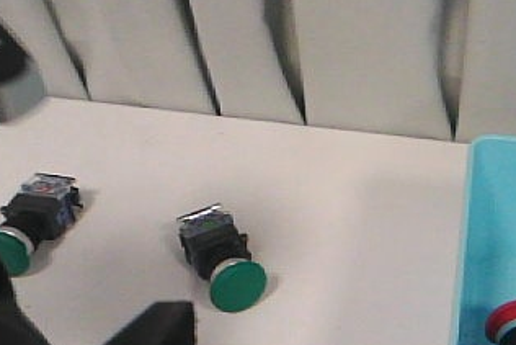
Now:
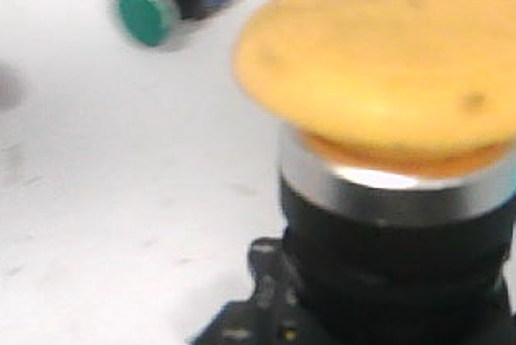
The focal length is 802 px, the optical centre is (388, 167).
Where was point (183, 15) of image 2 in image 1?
[36, 241]
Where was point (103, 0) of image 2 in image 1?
out of view
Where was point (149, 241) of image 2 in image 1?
out of view
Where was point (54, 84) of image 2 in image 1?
out of view
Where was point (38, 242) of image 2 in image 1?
out of view
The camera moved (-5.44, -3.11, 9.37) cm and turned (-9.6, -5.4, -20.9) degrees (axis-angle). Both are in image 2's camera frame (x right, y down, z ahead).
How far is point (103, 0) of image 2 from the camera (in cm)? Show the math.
Match in image 1: out of view, so can't triangulate
Depth: about 49.8 cm
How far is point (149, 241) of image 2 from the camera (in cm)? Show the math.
Match in image 1: out of view, so can't triangulate
Depth: about 40.1 cm
